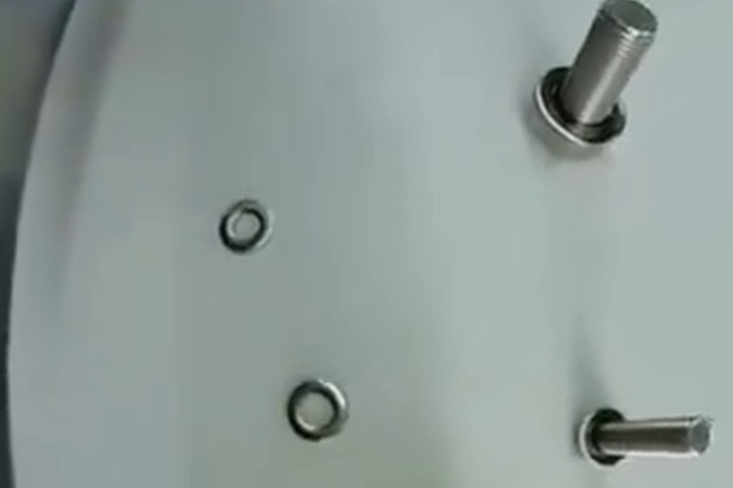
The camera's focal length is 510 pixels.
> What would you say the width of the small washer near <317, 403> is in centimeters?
About 2.0 cm
